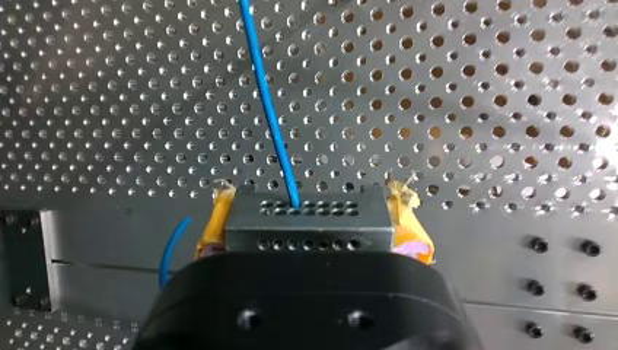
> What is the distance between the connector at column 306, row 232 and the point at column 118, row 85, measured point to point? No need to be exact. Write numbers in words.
three hundred eighteen millimetres
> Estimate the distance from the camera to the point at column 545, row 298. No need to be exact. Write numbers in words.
two hundred ninety-six millimetres
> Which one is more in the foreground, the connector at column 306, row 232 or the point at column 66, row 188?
the connector at column 306, row 232
